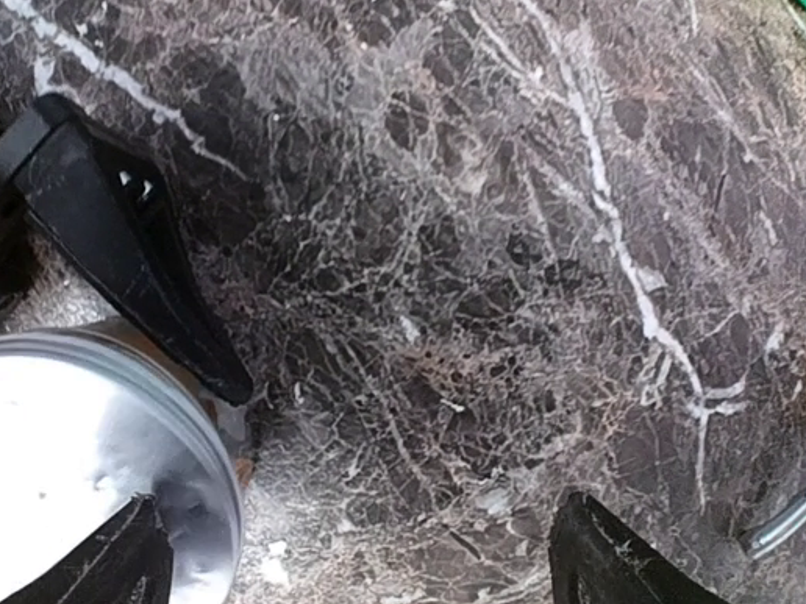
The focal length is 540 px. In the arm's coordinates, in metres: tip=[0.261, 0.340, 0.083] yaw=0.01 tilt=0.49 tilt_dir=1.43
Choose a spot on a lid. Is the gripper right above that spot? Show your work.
Lid: at (28, 483)
Spot straight below the gripper: (342, 428)
Gap right in the picture ≈ -0.068 m
Gap up in the picture ≈ 0.006 m (measured in the arm's xy plane; from this camera angle, the point appears below the landing spot)
Picture right, in the arm's axes = (cos(yaw), sin(yaw)) = (cos(0.01), sin(0.01)) = (1.000, 0.010)
Picture up, in the arm's axes = (-sin(yaw), cos(yaw)) = (-0.010, 1.000)
Move = gap right × picture right + gap up × picture up = -0.068 × (1.000, 0.010) + 0.006 × (-0.010, 1.000) = (-0.068, 0.005) m
Target = tip + move = (0.261, 0.340) + (-0.068, 0.005) = (0.193, 0.345) m
Length of the move = √((-0.068)² + 0.005²) = 0.068 m
Lined up (within 0.02 m)? 0.068 ≥ 0.02, so no
